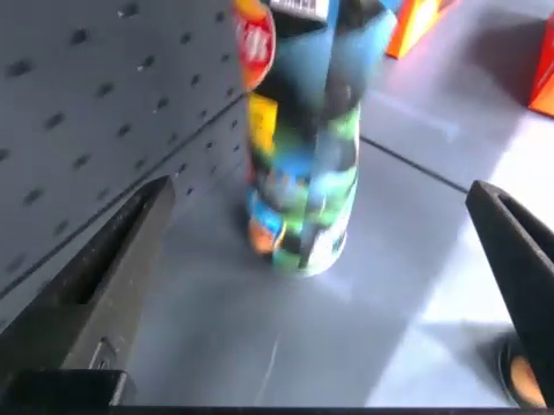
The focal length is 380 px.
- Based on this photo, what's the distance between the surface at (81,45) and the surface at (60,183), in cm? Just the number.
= 5.9
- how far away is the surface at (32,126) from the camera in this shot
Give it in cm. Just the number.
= 14.4
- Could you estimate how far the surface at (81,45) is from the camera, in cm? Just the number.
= 14.5
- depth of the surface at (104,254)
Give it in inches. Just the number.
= 3.5
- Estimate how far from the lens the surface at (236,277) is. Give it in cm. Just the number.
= 23.6
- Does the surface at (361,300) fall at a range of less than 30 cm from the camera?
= yep
